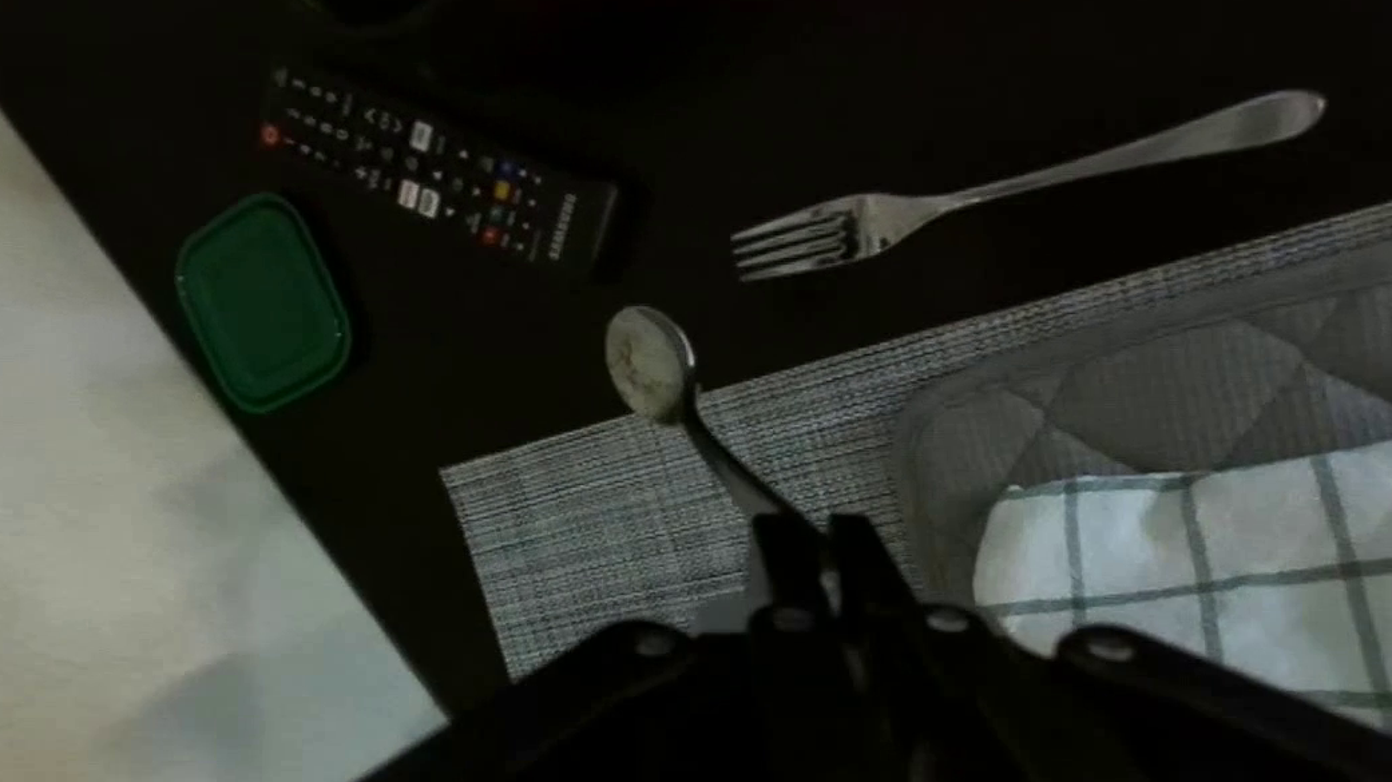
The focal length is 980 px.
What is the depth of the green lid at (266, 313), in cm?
47.3
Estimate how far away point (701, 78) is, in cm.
36.2
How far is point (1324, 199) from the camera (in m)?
0.293
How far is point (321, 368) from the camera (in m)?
0.469
